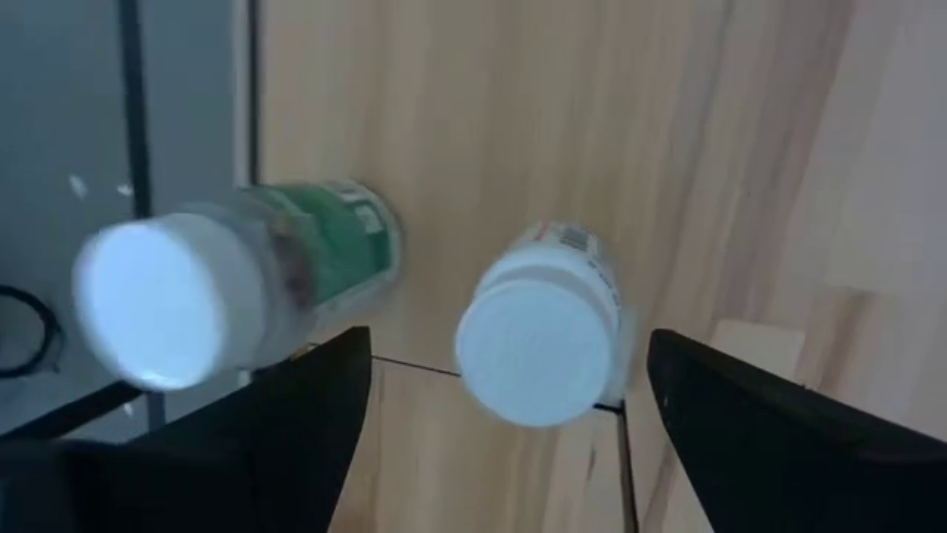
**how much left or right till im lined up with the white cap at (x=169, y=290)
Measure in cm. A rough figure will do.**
left by 10 centimetres

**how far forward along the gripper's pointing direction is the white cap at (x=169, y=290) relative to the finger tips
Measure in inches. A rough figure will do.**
approx. 1 inch

